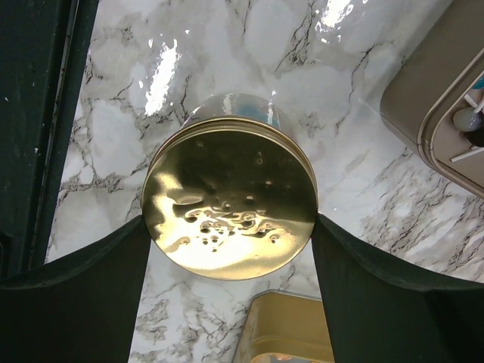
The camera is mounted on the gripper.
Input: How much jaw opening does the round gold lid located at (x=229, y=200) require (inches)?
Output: Roughly 3.1 inches.
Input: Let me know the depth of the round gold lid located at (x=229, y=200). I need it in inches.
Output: It's 5.3 inches away.
